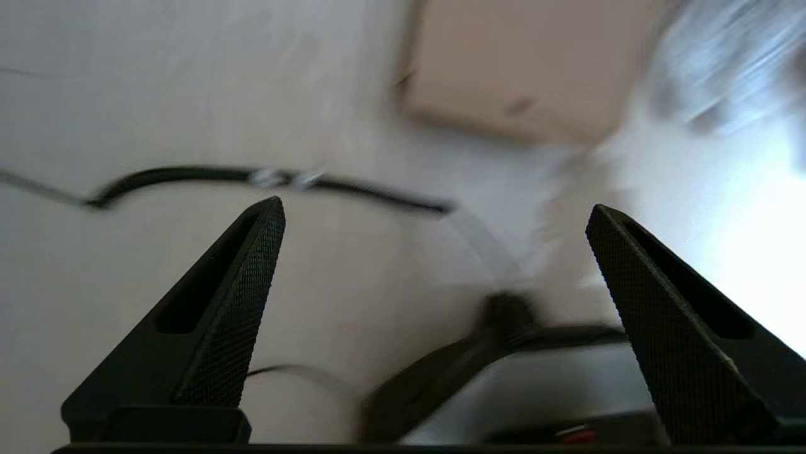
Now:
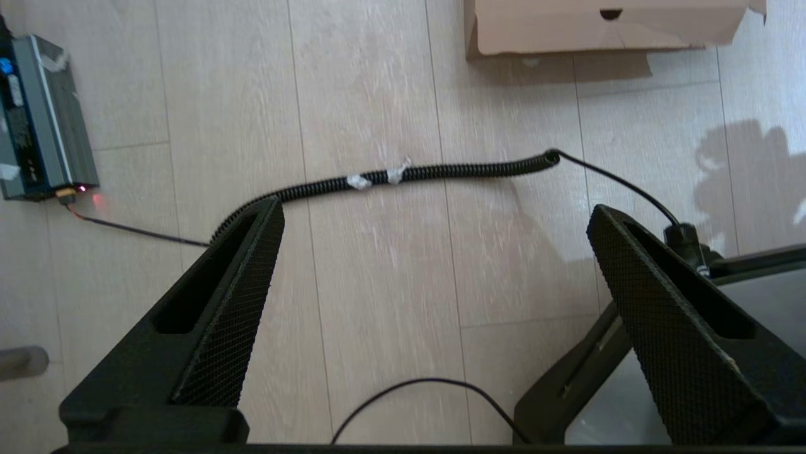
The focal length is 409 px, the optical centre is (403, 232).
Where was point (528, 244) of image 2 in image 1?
[407, 265]
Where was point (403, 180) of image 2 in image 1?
[313, 186]
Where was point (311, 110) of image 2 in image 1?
[232, 91]
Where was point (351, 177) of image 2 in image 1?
[264, 170]
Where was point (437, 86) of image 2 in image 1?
[362, 106]
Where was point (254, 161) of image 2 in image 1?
[159, 126]
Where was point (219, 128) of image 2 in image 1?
[123, 81]
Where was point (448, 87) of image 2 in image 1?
[371, 110]
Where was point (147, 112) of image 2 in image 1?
[28, 33]
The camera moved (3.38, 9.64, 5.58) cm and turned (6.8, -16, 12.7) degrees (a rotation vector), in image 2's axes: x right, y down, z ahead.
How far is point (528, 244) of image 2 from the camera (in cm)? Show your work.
Same point in image 1: (407, 265)
Lens distortion: small
Without the rotation = (407, 265) rotated by (-6.8, 16, -12.7) degrees = (538, 302)
Disparity in y = 302 - 244 = 58 px
Pixels from centre = 302 - 232 = 70 px
Depth = (focal length * move down - pixels from centre * move ahead) / disparity = (409 * 9.64 - 70 * 5.58) / 58 = (3942.76 - 390.6) / 58 = 3552.16 / 58 = 61.2 cm
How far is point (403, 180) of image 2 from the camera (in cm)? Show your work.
Same point in image 1: (313, 186)
Lens distortion: small
Without the rotation = (313, 186) rotated by (-6.8, 16, -12.7) degrees = (426, 243)
Disparity in y = 243 - 180 = 63 px
Pixels from centre = 243 - 232 = 11 px
Depth = (focal length * move down - pixels from centre * move ahead) / disparity = (409 * 9.64 - 11 * 5.58) / 63 = (3942.76 - 61.38) / 63 = 3881.38 / 63 = 61.6 cm
